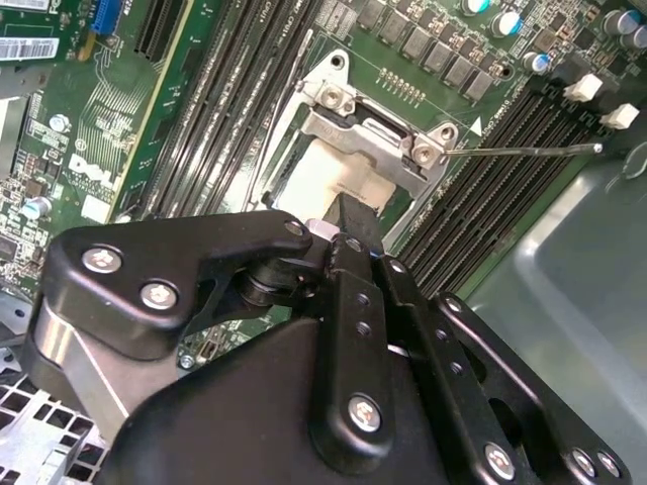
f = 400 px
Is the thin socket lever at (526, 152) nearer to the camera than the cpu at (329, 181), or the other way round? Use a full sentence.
Of the cpu at (329, 181) and the thin socket lever at (526, 152), the lower depth value goes to the thin socket lever.
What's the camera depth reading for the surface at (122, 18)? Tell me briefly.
The surface at (122, 18) sits 6.3 in from the camera.
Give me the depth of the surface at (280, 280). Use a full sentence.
From where the picture was taken, the surface at (280, 280) is about 4.3 in away.
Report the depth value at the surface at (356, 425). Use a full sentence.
The distance between the lens and the surface at (356, 425) is 2.3 in.
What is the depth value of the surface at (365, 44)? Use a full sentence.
The camera is separated from the surface at (365, 44) by 6.3 in.
